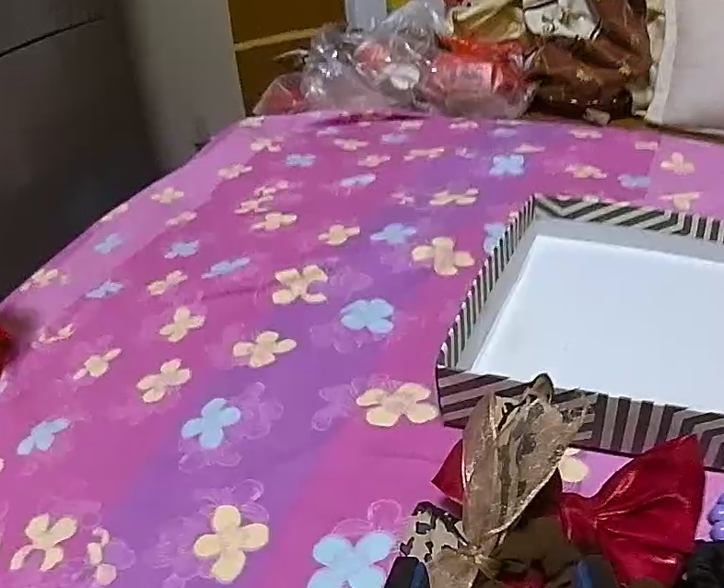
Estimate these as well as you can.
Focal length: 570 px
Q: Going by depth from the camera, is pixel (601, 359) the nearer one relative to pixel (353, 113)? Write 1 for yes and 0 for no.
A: 1
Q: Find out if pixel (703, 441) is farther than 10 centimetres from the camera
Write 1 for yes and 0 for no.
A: 1
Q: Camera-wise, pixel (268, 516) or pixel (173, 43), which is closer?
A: pixel (268, 516)
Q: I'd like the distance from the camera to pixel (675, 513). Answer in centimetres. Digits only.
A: 18.0
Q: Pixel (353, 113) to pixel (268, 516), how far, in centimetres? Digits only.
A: 73.6
